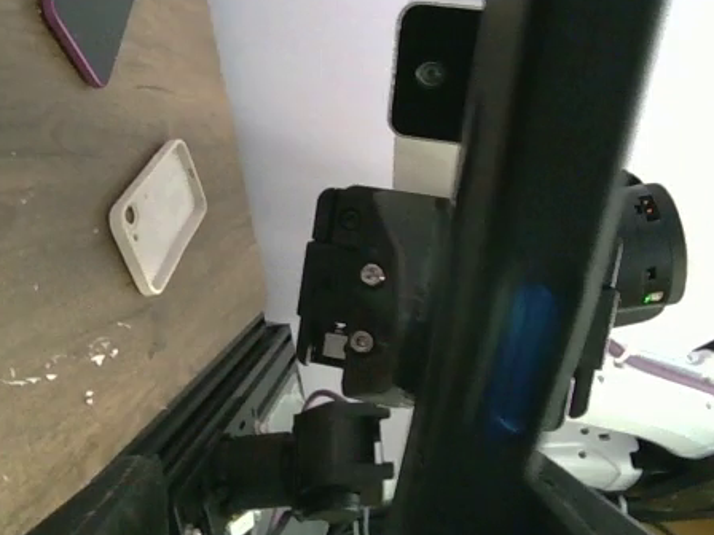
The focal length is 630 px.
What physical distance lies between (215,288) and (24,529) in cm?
32.6

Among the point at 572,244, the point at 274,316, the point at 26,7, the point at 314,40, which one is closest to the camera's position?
the point at 572,244

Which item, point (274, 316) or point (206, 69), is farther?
point (274, 316)

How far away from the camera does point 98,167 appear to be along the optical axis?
0.431 metres

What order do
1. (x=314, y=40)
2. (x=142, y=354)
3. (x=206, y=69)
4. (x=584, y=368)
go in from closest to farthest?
(x=584, y=368) < (x=142, y=354) < (x=206, y=69) < (x=314, y=40)

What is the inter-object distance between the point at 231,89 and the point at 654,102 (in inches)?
19.90

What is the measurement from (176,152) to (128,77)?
82mm

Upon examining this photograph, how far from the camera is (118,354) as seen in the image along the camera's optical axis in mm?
423

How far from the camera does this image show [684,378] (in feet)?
1.337

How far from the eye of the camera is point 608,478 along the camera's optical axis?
0.480 metres

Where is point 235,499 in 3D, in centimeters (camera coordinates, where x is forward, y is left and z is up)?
(51.9, 10.3, -19.4)

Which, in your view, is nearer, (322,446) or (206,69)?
(322,446)

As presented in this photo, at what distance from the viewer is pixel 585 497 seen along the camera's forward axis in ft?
0.246

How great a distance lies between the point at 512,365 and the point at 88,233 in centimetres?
39.2

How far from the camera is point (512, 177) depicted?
6.4cm

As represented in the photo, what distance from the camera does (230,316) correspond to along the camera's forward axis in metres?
0.644

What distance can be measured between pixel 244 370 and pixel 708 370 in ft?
1.375

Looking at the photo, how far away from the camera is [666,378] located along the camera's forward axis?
40.0cm

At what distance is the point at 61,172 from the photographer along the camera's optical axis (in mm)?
387

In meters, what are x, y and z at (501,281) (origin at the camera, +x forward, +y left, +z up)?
(0.068, -0.015, -0.001)

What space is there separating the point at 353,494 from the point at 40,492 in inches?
9.09

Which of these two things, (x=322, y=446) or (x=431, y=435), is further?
(x=322, y=446)

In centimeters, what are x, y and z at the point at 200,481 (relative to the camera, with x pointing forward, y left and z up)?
(48.4, 12.3, -16.8)
